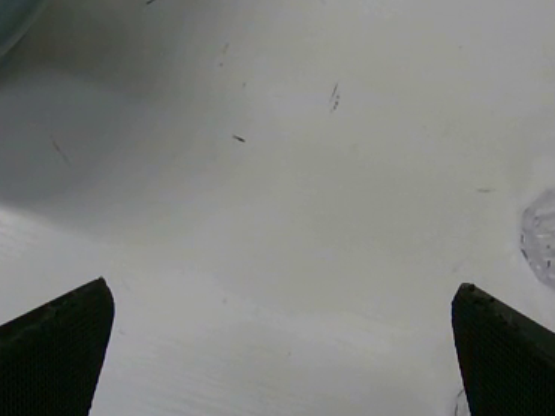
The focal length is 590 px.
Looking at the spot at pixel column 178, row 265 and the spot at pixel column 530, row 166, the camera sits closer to the spot at pixel column 178, row 265.
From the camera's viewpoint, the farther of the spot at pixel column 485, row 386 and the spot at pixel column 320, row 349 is the spot at pixel column 320, row 349.
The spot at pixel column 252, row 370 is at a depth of 32.0 centimetres.
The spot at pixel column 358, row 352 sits 34.0 centimetres from the camera.
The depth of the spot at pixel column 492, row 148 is 38.4 centimetres.
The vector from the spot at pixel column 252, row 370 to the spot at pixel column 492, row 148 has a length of 21.2 centimetres.
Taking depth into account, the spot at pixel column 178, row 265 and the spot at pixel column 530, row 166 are 24.5 centimetres apart.
